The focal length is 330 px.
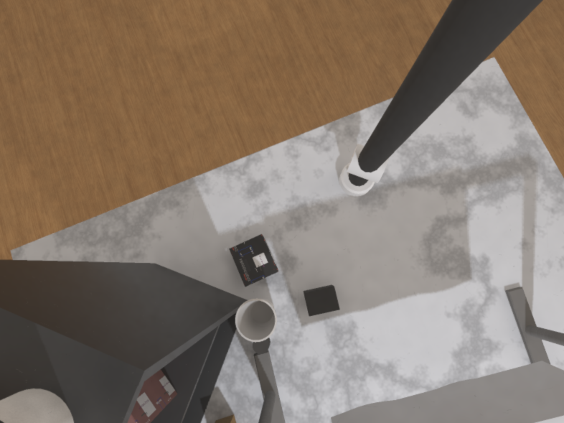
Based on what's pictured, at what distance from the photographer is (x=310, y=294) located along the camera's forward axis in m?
0.626

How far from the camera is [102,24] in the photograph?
1.729 meters

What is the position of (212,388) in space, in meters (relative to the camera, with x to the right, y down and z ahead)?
(-0.136, 0.345, 0.648)

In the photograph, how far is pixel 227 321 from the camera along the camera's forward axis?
26.27 inches

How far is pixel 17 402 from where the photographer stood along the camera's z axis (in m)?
0.201

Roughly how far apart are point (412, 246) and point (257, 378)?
0.408m

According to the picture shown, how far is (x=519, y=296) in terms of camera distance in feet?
2.127

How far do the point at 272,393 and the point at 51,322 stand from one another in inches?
19.42

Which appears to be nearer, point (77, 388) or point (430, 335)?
point (77, 388)

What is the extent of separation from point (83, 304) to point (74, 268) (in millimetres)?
138

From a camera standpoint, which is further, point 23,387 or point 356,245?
point 356,245

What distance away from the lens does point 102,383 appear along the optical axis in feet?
0.724

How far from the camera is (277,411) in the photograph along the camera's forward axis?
63.4 cm

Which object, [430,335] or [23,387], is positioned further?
[430,335]

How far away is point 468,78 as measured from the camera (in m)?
0.739

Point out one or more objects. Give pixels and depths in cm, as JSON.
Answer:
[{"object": "block", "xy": [321, 300], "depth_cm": 62.4}, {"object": "cap", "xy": [261, 346], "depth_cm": 63.8}, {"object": "cup", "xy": [256, 319], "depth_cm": 67.1}, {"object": "box", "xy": [253, 260], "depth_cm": 66.7}]

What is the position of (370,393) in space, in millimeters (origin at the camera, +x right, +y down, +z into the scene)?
(171, 353, 643)

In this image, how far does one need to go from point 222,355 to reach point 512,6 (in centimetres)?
66.7
